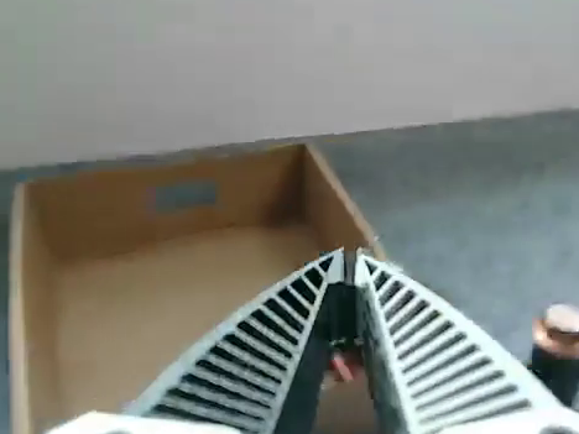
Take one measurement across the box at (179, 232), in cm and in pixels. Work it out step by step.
True span ≈ 19.6 cm
Edge pixels: (10, 332), (318, 152)
Span in the image = √((318 − 10)² + (332 − 152)²) = 357 px
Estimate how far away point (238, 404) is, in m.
0.08
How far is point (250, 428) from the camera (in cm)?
8.1
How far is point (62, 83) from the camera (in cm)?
41.0
